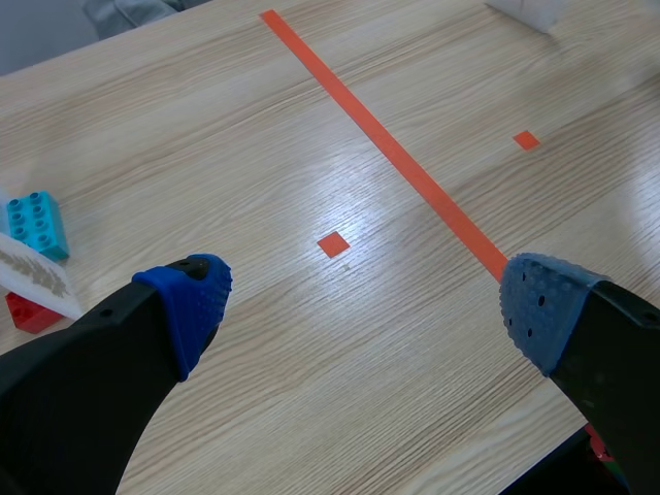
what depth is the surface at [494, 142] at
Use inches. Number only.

15.1

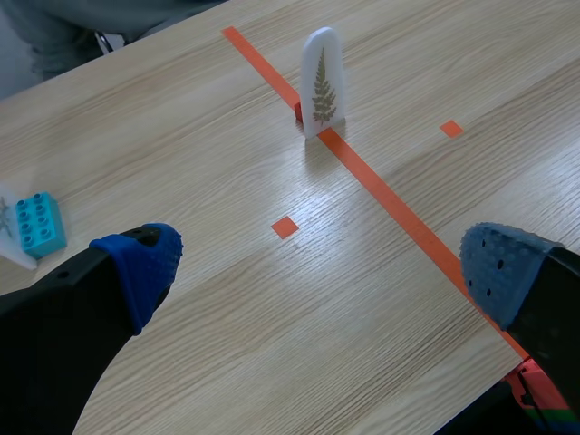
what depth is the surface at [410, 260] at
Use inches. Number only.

12.7

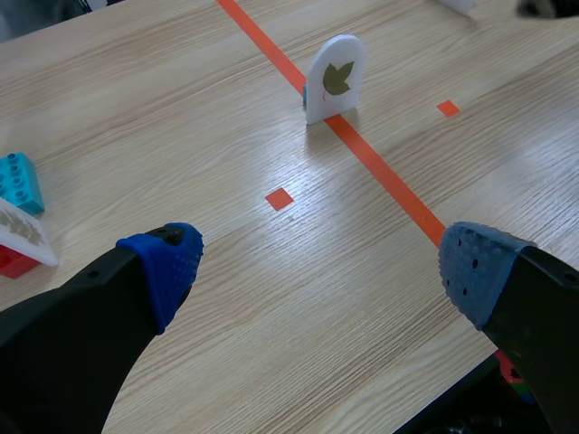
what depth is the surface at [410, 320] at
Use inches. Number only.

11.3

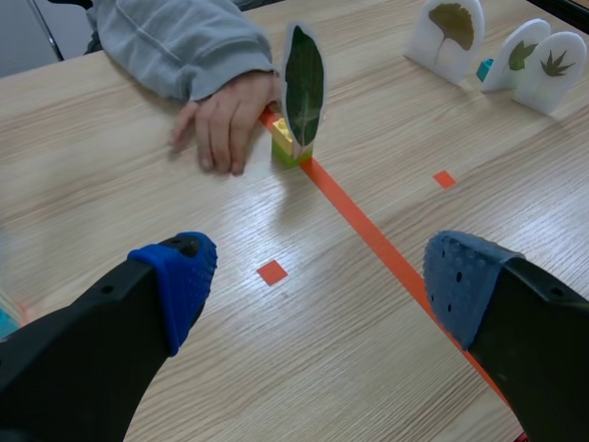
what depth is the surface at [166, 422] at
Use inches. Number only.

10.7

